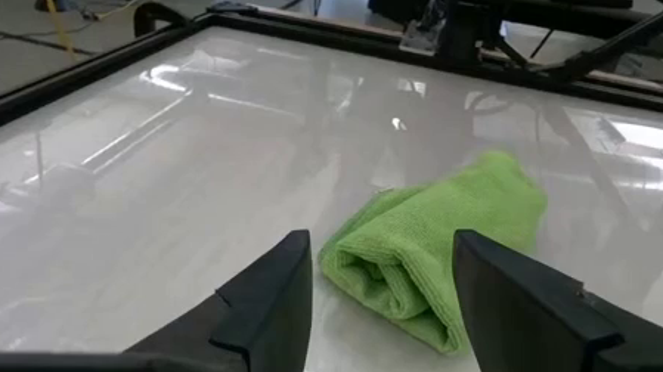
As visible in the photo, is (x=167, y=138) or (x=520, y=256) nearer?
(x=520, y=256)

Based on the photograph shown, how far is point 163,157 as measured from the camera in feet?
1.35

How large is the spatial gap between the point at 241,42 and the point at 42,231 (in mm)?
436

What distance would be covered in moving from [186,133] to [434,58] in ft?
1.22

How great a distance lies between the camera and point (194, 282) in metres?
0.29

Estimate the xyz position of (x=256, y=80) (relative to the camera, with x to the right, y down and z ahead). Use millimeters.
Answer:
(-89, -126, 568)

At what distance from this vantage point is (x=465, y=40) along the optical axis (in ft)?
2.12

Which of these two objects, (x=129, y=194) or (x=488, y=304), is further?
(x=129, y=194)

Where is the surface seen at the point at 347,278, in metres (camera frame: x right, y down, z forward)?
(0.009, 0.051, 0.269)

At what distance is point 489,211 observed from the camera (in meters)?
0.30

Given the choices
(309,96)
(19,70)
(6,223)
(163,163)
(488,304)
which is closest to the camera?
(488,304)

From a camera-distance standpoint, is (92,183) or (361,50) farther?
(361,50)

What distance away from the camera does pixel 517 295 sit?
0.07 m

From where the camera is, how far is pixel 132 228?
329 millimetres

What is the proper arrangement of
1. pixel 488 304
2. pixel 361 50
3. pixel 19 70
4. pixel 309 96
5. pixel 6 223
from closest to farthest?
pixel 488 304
pixel 6 223
pixel 309 96
pixel 361 50
pixel 19 70

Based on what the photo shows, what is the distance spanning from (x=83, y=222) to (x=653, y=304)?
38.6 cm

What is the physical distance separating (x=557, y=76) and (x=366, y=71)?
0.26 metres

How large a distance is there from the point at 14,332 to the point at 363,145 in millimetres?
310

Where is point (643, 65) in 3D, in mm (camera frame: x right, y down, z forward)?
(466, -180, 697)

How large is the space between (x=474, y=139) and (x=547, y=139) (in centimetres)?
8.4

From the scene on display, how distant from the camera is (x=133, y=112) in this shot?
47.5 cm

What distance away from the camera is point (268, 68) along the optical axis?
603 mm

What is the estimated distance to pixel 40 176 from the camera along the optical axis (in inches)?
14.61
